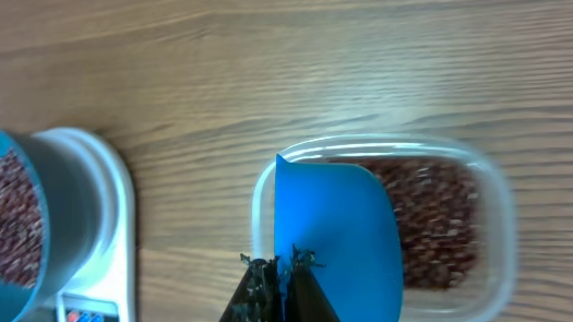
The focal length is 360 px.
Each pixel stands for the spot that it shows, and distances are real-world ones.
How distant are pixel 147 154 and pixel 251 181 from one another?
0.111 meters

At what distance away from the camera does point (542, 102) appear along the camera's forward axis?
258 millimetres

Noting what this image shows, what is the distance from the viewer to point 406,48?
282mm

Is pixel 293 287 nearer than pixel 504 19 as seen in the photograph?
Yes

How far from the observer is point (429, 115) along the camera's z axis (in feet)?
0.914

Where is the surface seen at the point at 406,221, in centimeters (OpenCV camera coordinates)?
(8.3, 4.1, 24.6)

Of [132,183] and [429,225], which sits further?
[132,183]

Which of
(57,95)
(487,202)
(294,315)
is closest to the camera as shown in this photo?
(294,315)

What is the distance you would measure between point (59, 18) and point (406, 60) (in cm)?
36.0

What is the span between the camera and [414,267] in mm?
243

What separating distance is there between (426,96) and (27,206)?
35.6 cm

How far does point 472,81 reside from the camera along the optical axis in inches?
10.63

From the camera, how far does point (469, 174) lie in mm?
230

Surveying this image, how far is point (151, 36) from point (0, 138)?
0.160 metres

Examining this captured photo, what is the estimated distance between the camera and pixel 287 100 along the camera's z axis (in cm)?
30.8

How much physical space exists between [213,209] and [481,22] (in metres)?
0.273

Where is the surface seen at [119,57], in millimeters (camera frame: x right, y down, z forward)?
(-169, -105, 354)

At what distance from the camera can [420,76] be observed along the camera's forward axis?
28.0 centimetres

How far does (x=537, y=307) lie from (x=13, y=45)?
0.561m

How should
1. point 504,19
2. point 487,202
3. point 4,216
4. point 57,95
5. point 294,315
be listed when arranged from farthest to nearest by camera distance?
point 57,95 → point 4,216 → point 504,19 → point 487,202 → point 294,315

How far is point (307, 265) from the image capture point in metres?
0.088

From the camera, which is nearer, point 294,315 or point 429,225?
point 294,315

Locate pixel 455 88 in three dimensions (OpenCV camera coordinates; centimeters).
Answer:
(13.2, -5.6, 27.3)
